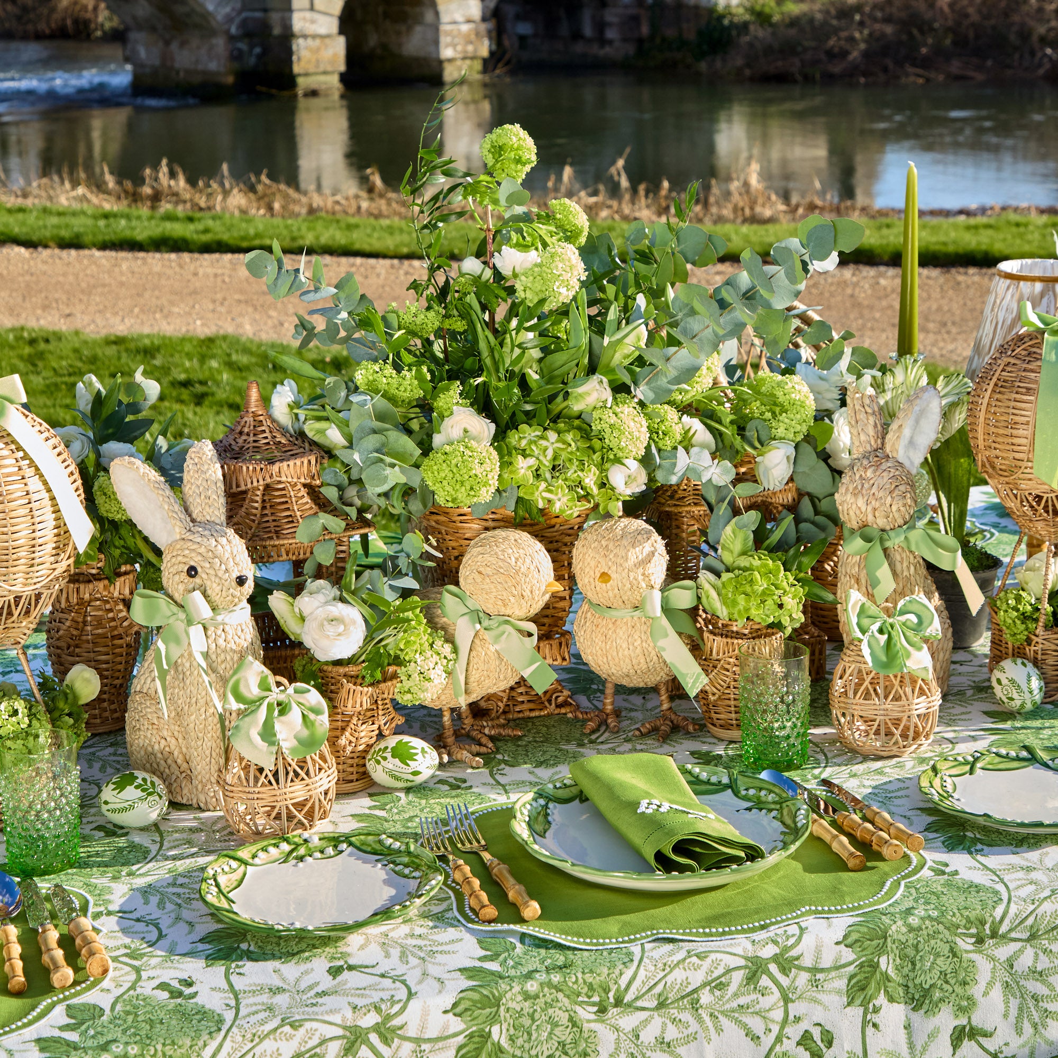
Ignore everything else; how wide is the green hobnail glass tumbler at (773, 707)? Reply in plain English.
The span of the green hobnail glass tumbler at (773, 707) from edge to edge is 0.07 meters.
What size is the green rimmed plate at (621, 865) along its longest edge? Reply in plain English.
The true length of the green rimmed plate at (621, 865), not its pixel size, is 0.28 meters.
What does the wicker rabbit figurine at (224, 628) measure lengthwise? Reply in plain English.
The physical length of the wicker rabbit figurine at (224, 628) comes to roughly 0.37 meters.
